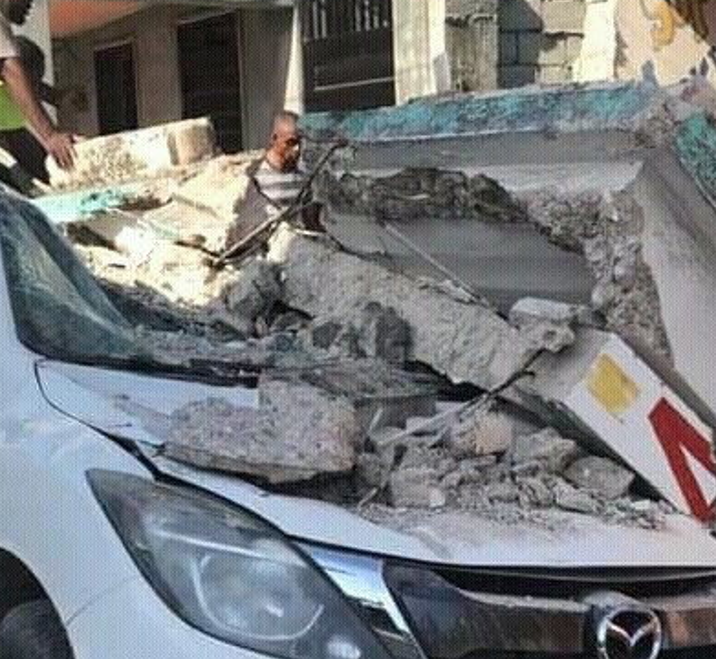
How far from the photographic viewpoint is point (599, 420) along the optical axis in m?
2.96

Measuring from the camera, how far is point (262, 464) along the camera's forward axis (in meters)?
2.52

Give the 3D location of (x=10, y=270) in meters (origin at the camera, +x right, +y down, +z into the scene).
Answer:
(-0.90, -0.15, 3.33)

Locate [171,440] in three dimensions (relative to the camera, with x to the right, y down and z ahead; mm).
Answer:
(-384, 228, 2608)

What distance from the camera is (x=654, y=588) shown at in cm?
259

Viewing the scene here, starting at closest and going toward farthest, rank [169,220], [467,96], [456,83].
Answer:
[467,96]
[169,220]
[456,83]

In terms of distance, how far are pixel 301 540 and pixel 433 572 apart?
10.0 inches

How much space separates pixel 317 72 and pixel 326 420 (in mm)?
9349

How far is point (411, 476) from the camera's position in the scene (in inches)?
107

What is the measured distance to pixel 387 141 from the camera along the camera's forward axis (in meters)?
3.98

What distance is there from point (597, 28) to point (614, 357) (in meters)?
5.56

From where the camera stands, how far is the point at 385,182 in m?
3.85

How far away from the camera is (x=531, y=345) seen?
10.0 feet

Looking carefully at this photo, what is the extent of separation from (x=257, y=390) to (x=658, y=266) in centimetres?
103

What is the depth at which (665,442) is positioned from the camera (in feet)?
10.1

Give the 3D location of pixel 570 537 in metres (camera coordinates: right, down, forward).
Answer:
(0.43, 0.42, 2.56)

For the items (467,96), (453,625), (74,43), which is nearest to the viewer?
(453,625)

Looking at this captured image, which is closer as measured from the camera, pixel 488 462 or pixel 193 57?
pixel 488 462

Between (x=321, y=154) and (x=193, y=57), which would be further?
(x=193, y=57)

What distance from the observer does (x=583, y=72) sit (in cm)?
861

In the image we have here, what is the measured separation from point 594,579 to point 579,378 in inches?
24.6

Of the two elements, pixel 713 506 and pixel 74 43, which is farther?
pixel 74 43

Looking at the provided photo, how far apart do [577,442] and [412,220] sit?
1.10m
